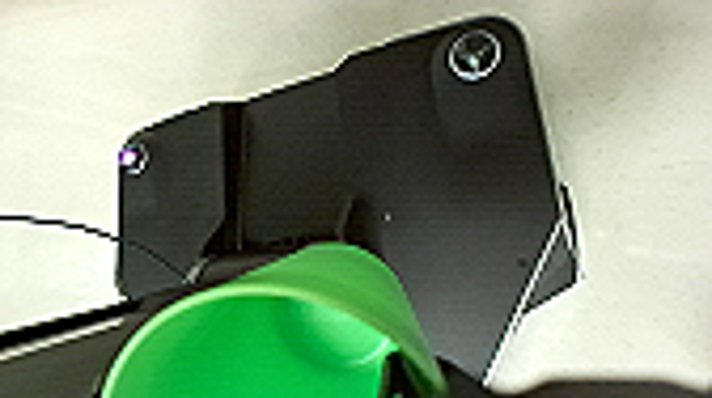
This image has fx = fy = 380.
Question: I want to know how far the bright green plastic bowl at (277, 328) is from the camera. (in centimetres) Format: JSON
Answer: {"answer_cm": 17.3}

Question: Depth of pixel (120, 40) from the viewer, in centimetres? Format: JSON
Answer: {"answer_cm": 99.5}

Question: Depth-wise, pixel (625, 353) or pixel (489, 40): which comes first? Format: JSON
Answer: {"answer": "pixel (489, 40)"}

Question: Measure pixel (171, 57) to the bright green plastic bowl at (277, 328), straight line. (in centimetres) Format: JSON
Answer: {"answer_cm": 95.3}

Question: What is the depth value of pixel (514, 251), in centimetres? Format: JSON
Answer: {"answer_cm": 38.9}

